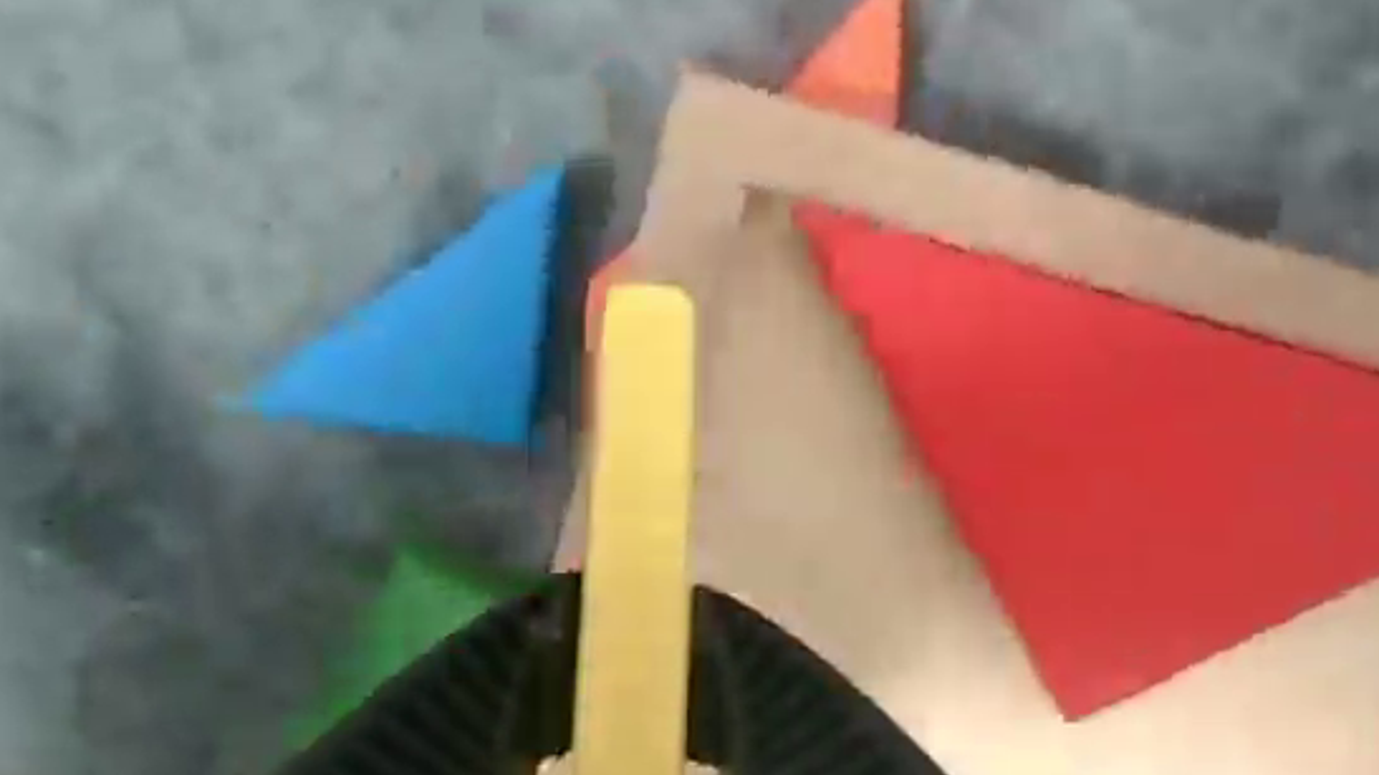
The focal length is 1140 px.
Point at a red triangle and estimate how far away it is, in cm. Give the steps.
Pixel: (1140, 455)
Edge pixels: (1053, 689), (1164, 309)
Apparent size = sqrt((1164 - 1053)^2 + (689 - 309)^2) = 396 px
Physical size ≈ 5.0 cm
Distance from the camera = focal length * physical size / apparent size = 1140 * 5.0 / 396 = 14.4 cm
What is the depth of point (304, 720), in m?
0.183
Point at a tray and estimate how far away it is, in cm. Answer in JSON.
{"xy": [1064, 228], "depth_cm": 13.5}
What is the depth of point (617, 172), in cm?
15.9
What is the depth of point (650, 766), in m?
0.105
